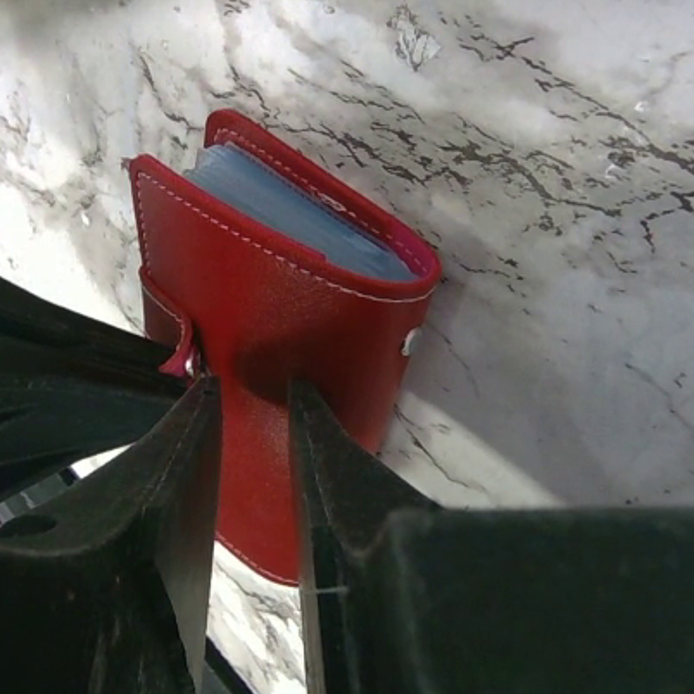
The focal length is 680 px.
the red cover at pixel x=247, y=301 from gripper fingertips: 0.021 meters
